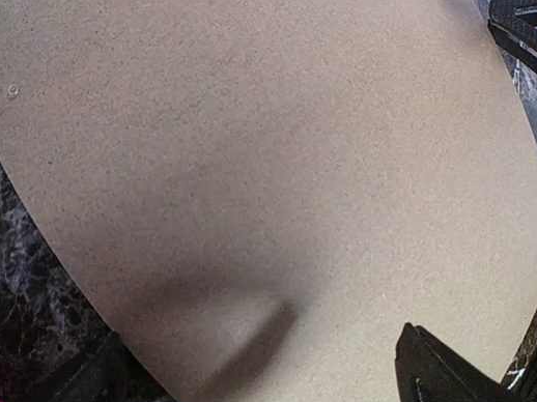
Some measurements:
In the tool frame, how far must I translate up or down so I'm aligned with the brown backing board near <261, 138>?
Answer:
4.5 centimeters up
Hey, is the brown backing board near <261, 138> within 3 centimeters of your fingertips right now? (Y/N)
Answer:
N
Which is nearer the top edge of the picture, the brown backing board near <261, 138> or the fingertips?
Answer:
the brown backing board near <261, 138>
